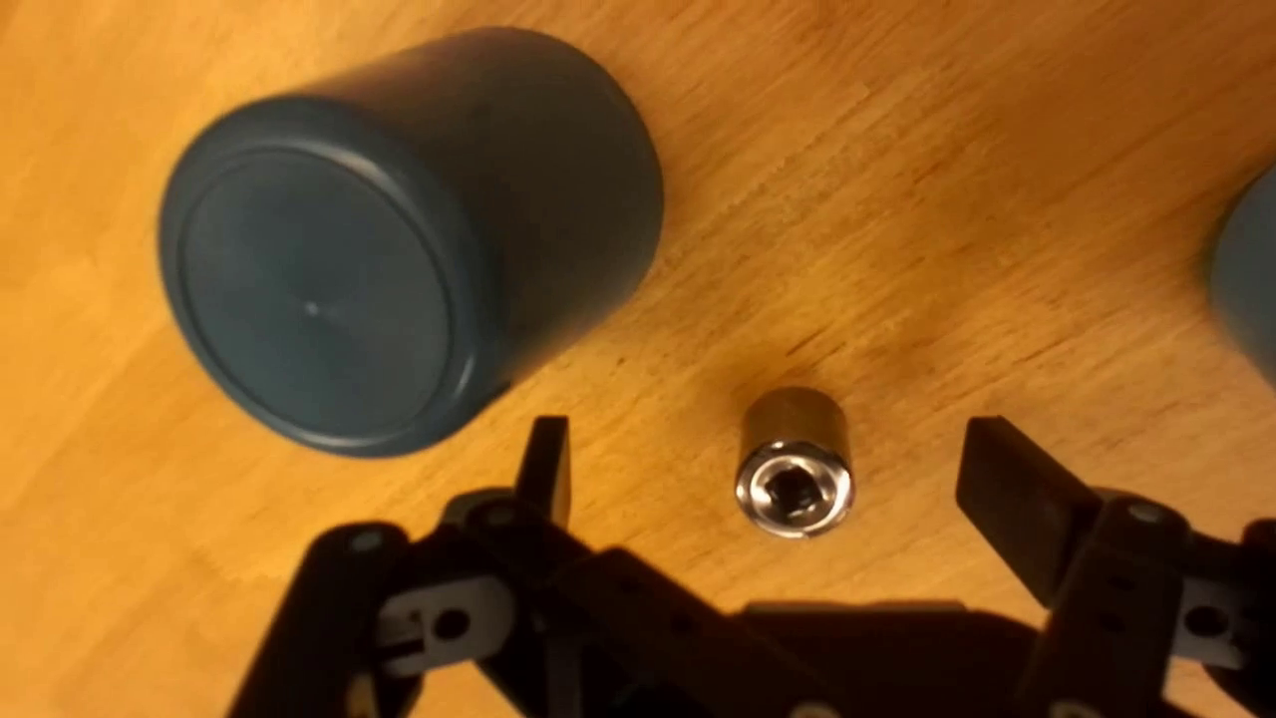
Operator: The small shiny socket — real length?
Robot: 3.7cm
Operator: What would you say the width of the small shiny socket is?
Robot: 2.4cm
